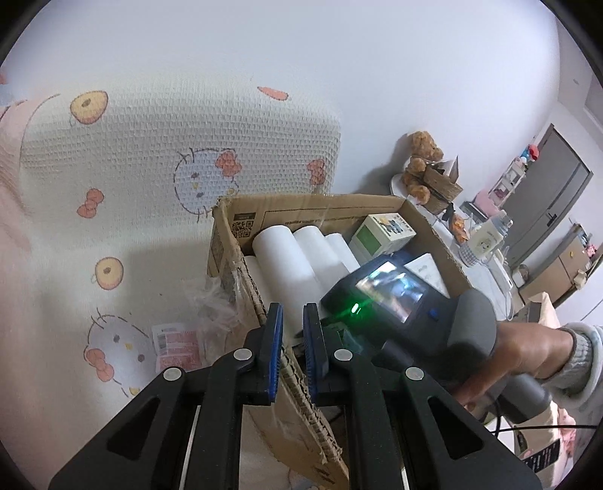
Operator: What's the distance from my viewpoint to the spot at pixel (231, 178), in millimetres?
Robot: 352 millimetres
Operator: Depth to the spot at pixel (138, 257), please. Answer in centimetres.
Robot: 32.1 centimetres
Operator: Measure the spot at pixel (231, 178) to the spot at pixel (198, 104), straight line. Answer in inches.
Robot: 5.4 inches
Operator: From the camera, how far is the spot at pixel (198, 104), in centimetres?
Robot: 23.6 centimetres
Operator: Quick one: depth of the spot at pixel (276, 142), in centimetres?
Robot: 33.3 centimetres
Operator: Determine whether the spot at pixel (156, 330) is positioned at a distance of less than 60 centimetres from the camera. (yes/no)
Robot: Yes
